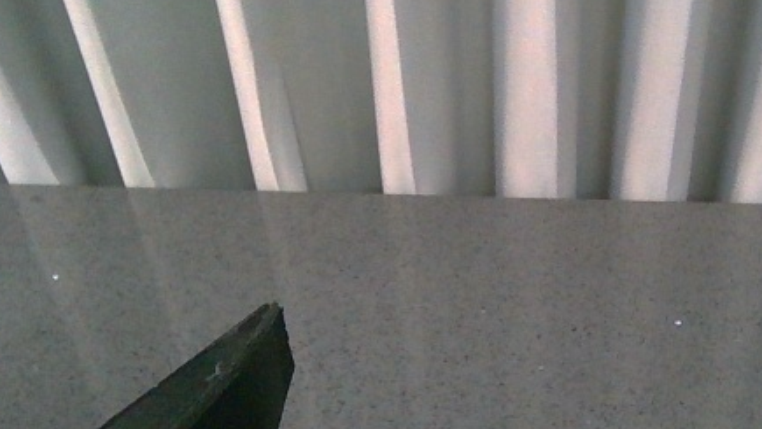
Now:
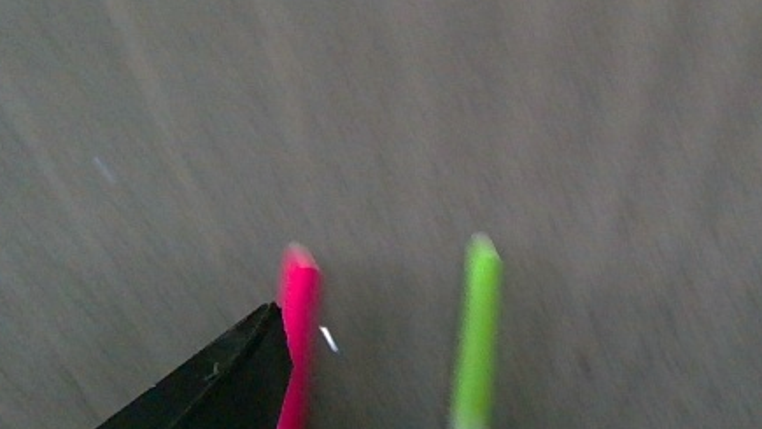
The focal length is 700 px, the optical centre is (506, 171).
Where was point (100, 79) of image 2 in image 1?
[254, 289]
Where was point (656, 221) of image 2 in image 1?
out of view
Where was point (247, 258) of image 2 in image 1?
out of view
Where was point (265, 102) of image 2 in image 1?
[394, 316]
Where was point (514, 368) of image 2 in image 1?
out of view
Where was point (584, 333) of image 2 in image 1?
out of view
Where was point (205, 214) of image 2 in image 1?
[336, 423]
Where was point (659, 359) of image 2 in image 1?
out of view
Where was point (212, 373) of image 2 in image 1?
on the gripper
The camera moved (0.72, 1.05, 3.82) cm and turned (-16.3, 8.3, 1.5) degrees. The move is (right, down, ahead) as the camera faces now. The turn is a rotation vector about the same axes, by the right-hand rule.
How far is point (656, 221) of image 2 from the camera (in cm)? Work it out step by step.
Same point in image 1: out of view, so can't triangulate
Depth ≈ 42.0 cm
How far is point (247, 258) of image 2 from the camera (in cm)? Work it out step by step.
Same point in image 1: out of view, so can't triangulate
Depth ≈ 38.4 cm
